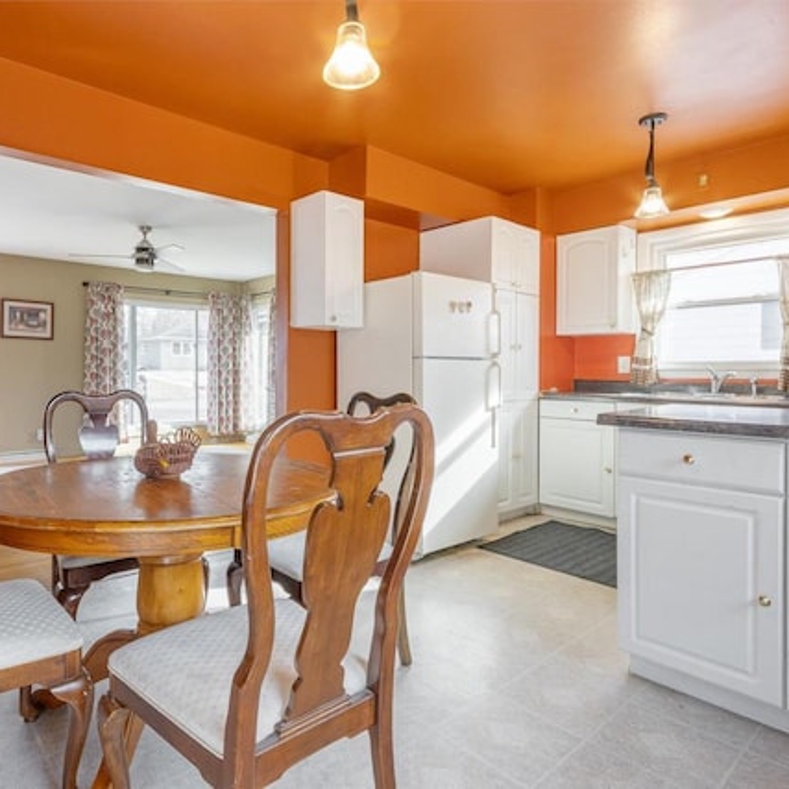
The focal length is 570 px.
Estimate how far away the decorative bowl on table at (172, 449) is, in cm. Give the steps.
Opposite edges: (133, 462), (201, 442)
Actual span ≈ 20.7 cm
Span in pixels = √((201 - 133)² + (462 - 442)²) = 71 px
Depth = focal length × actual span / span in pixels = 570 × 20.7 / 71 = 166.2 cm
